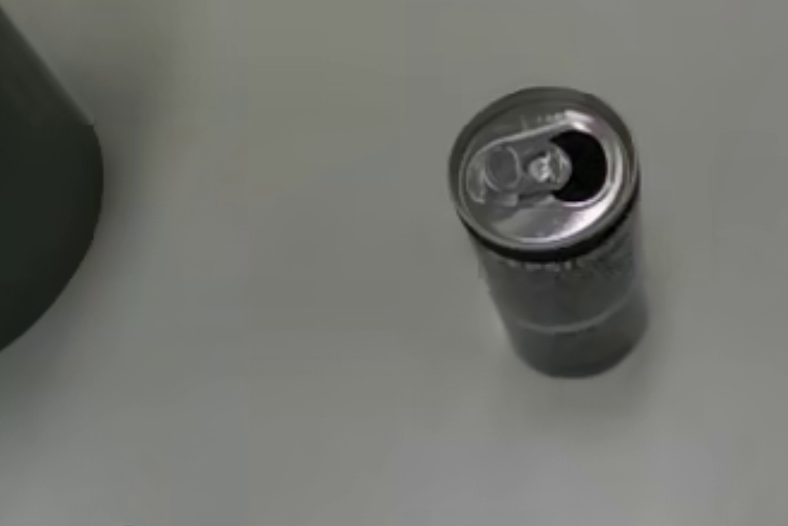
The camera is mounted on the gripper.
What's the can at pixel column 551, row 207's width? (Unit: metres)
0.046 m

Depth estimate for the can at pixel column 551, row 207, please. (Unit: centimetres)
25.4 cm or so.

